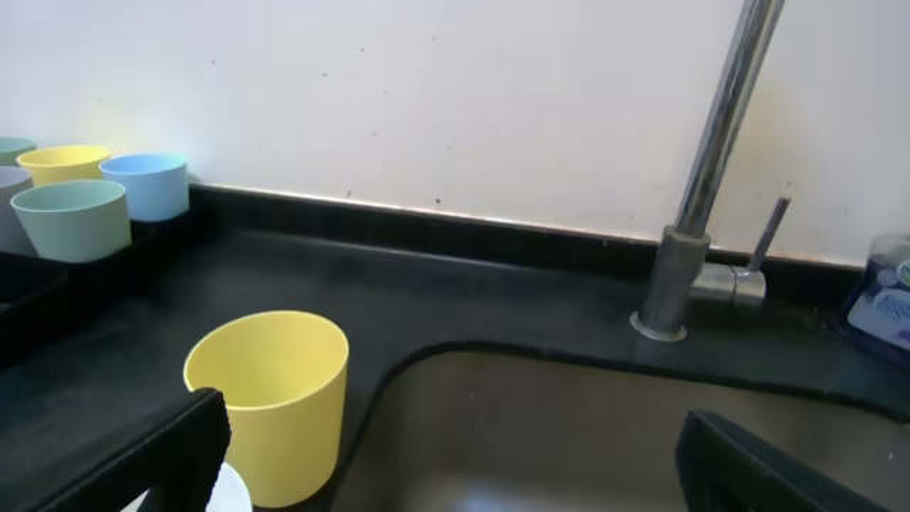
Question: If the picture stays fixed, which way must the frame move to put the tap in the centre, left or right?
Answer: right

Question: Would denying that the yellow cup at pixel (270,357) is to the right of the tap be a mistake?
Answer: no

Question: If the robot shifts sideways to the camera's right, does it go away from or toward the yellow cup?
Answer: away from

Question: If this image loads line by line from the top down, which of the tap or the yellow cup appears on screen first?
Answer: the tap

